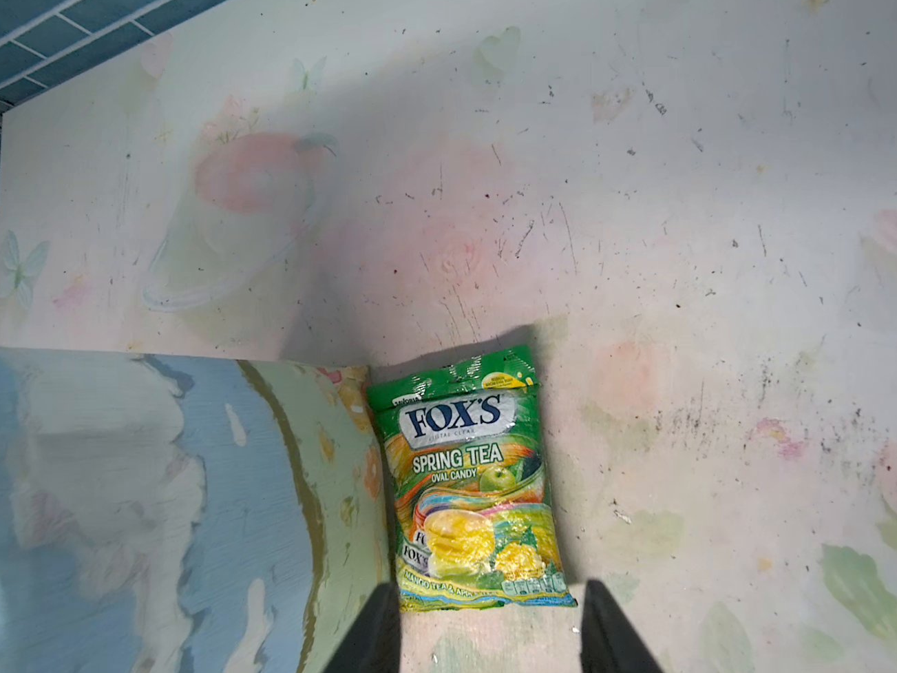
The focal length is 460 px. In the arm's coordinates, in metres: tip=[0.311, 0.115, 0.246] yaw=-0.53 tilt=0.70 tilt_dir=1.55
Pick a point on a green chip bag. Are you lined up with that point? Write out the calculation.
Green chip bag: pixel (459, 417)
Going straight down, the gripper lands at: (612, 468)
Error right in the image ~ -0.099 m
Error up in the image ~ 0.031 m
Image right, in the arm's axes = (cos(yaw), sin(yaw)) = (cos(-0.53), sin(-0.53)) = (0.863, -0.506)
Image up, in the arm's axes = (-sin(yaw), cos(yaw)) = (0.506, 0.863)
Move = error right * image right + error up * image up = -0.099 * (0.863, -0.506) + 0.031 * (0.506, 0.863) = (-0.070, 0.077) m
Target = tip + move = (0.311, 0.115) + (-0.070, 0.077) = (0.241, 0.192) m
Distance to move = sqrt((-0.070)**2 + 0.077**2) = 0.104 m
Lined up (within 0.02 m)? 0.104 >= 0.02, so no
